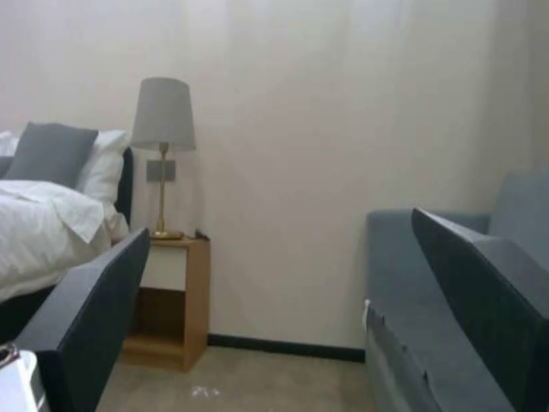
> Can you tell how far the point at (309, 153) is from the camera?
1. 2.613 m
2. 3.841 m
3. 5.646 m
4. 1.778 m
4.
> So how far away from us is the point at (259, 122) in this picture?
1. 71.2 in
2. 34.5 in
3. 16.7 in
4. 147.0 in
1.
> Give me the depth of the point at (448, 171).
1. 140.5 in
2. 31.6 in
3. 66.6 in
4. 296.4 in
3.
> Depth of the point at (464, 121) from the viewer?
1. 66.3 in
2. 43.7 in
1.
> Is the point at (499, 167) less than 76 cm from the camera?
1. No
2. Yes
1.
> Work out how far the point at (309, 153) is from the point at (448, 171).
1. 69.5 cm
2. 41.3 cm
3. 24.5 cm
1.
